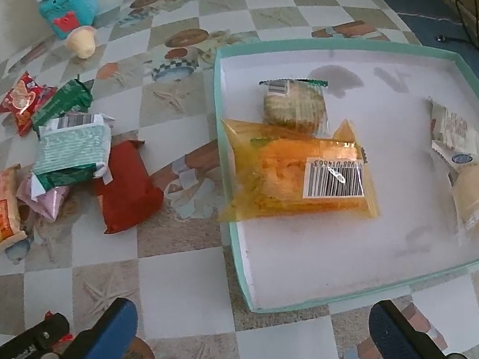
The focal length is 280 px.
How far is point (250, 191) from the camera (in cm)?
16.1
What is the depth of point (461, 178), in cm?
16.4
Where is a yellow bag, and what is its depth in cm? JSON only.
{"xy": [287, 172], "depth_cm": 15.6}
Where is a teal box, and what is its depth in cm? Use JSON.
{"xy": [60, 14], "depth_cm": 27.1}
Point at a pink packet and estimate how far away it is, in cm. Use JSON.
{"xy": [50, 202], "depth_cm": 19.3}
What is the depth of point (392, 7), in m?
0.30
